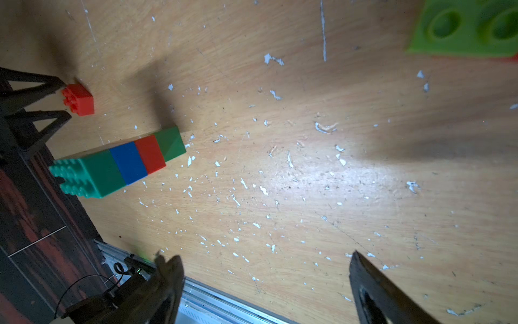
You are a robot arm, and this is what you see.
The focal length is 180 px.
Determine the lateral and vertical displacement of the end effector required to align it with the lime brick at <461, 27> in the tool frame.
6.9 cm to the right, then 9.8 cm up
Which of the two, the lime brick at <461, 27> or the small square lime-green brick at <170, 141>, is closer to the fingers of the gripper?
the lime brick
